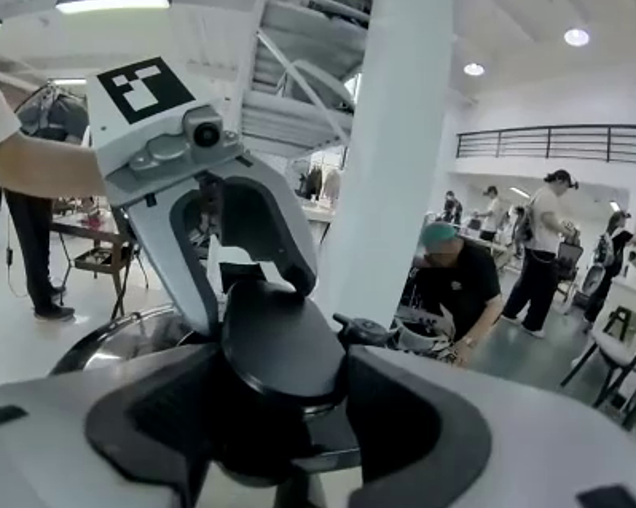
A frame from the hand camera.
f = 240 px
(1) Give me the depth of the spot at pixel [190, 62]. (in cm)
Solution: I'd estimate 290.5 cm.
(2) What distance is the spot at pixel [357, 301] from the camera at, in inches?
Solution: Roughly 33.2 in from the viewpoint.
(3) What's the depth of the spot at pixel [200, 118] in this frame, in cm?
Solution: Around 12.5 cm.
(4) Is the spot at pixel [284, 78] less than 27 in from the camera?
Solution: Nope
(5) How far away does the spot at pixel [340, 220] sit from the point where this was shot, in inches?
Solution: 34.0 in.
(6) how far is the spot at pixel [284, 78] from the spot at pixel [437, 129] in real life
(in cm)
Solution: approx 68.2 cm
